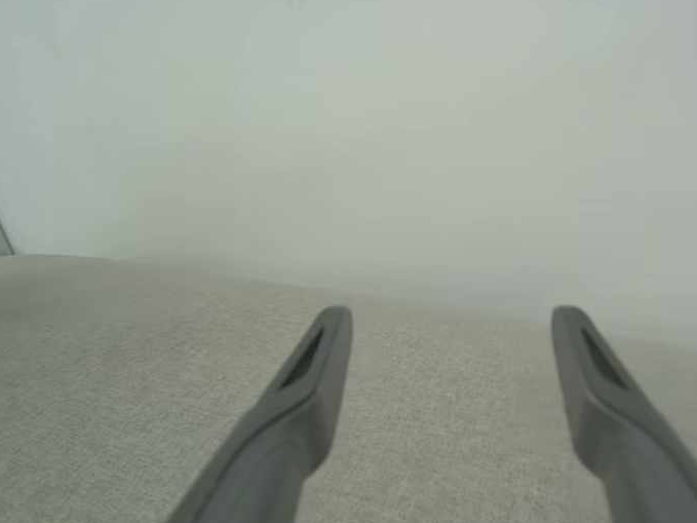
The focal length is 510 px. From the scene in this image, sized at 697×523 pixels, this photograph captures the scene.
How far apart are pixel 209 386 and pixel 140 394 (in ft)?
0.14

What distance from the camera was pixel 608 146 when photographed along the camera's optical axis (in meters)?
0.46

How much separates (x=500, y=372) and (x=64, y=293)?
421 mm

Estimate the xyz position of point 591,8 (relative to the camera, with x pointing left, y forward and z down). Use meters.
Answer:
(-0.215, 0.425, -0.227)

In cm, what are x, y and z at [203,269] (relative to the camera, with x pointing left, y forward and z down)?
(20.8, 79.2, 1.3)

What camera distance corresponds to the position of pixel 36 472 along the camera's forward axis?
300 millimetres

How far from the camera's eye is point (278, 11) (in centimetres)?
56.9

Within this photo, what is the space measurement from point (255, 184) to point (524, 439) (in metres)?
0.50

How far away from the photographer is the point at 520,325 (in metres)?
0.41

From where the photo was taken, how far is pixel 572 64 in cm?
44.8

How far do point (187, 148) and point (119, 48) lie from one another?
0.454 feet

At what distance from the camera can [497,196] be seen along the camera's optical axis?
533 millimetres

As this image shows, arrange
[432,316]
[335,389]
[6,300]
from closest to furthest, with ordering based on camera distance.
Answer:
[335,389] < [432,316] < [6,300]

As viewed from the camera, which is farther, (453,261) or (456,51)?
(453,261)

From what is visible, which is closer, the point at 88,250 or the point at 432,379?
the point at 432,379

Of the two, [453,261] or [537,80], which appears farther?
[453,261]

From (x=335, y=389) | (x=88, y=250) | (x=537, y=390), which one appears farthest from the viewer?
(x=88, y=250)

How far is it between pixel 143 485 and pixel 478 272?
1.349 feet

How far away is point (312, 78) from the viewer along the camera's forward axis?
581mm

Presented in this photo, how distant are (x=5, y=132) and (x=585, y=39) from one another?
33.24 inches

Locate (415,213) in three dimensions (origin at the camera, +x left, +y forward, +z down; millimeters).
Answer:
(-79, 588, -57)

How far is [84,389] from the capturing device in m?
0.36

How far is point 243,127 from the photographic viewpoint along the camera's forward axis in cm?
65.1
